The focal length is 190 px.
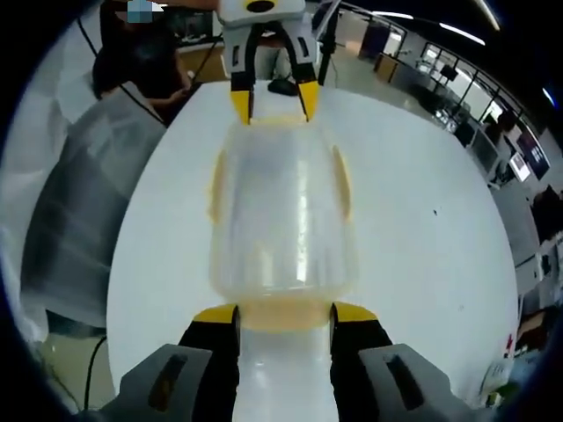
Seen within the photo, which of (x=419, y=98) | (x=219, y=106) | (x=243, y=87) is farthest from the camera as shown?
(x=419, y=98)

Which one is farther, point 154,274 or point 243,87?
point 154,274

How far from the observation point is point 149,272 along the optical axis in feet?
0.64

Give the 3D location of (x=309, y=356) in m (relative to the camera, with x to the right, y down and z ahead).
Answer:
(0.029, 0.164, 0.172)

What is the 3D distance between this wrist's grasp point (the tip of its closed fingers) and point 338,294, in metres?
0.11

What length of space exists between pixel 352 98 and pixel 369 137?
244 mm

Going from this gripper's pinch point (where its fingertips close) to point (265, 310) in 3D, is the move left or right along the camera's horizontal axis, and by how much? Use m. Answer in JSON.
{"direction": "left", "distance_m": 0.024}

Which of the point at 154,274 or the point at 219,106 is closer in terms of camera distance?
the point at 154,274

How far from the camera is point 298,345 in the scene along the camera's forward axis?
0.584ft

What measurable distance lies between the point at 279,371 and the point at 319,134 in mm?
411

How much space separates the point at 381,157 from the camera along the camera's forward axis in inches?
13.91

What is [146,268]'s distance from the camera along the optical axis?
0.20 meters

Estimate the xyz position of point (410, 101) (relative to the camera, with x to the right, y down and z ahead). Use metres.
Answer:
(2.771, -2.538, 2.807)

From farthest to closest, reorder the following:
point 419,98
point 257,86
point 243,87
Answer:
point 419,98 > point 257,86 > point 243,87

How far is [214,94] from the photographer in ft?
1.40

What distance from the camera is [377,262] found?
9.37 inches

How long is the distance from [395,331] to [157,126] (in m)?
0.60

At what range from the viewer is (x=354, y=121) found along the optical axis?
41.4 cm

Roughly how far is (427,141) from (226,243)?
67.9 cm

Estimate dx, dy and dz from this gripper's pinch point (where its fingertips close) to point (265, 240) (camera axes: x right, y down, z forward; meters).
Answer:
(-0.034, -0.027, 0.094)

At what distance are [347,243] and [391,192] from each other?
0.15 metres

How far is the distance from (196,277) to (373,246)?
246mm

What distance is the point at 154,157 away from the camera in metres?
0.29

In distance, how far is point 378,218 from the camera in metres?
0.27

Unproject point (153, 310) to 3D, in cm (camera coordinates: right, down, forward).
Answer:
(-16.8, 12.1, 17.3)

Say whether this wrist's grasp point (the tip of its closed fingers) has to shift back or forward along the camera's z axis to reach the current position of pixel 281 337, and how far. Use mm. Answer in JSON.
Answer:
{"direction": "forward", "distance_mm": 54}
